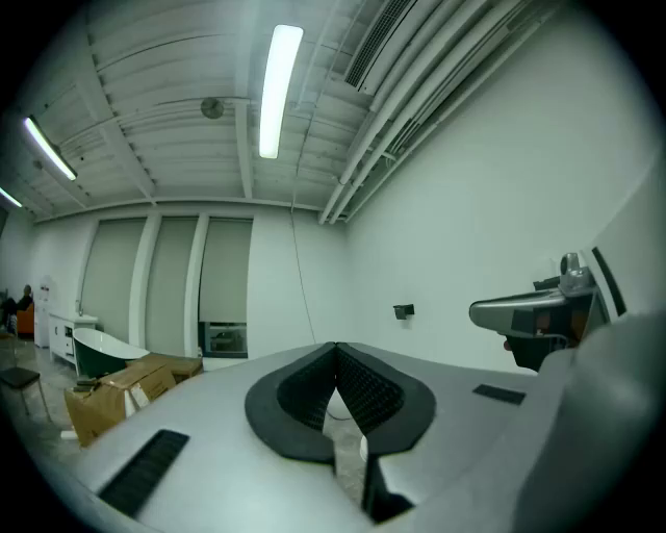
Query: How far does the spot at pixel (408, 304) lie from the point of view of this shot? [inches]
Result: About 51.7 inches.
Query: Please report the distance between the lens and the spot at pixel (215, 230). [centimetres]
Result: About 199.8 centimetres.
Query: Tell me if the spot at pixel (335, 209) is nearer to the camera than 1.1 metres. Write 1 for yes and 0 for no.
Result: 0
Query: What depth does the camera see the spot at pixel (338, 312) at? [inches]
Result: About 85.4 inches.
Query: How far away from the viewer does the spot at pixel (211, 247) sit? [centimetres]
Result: About 191.8 centimetres.
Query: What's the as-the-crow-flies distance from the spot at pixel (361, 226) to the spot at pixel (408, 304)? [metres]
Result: About 1.267 metres.
